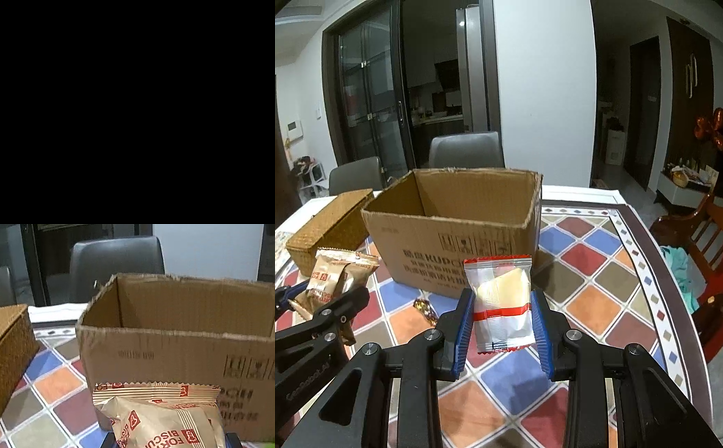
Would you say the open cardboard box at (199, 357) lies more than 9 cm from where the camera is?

Yes

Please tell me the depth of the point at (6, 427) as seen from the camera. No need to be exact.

32 cm

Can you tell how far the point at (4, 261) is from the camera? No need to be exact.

153 cm

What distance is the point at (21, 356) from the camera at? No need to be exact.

42 cm

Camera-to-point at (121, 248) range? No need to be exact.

100 cm

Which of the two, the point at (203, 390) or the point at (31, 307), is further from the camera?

The point at (31, 307)

